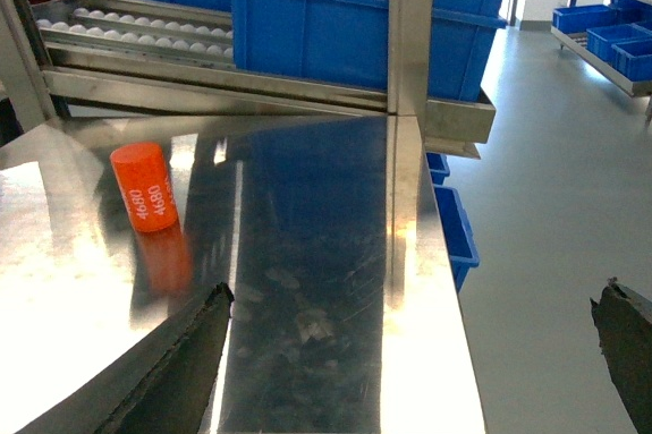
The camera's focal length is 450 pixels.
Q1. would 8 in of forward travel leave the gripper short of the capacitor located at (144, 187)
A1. Yes.

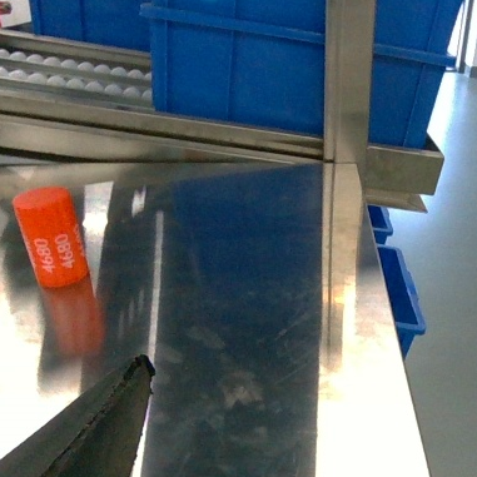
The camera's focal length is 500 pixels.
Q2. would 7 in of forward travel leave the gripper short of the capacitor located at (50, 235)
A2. Yes.

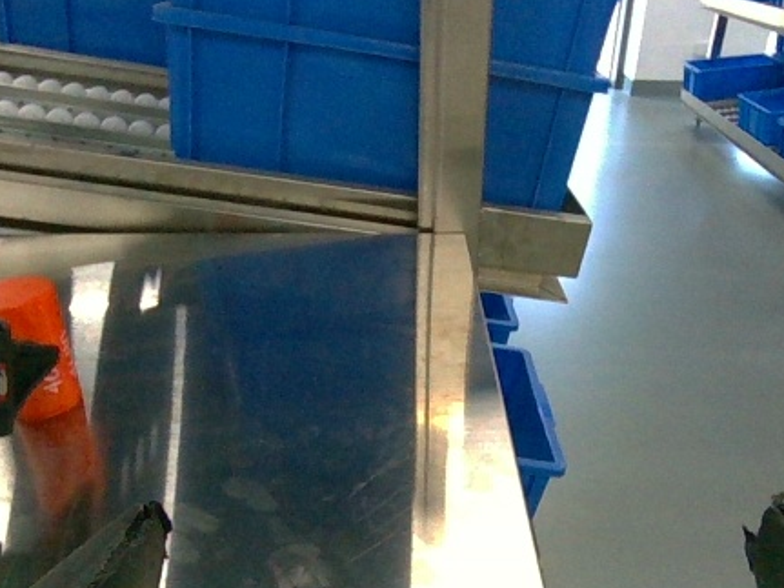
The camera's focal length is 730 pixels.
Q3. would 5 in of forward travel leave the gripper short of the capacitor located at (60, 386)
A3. Yes.

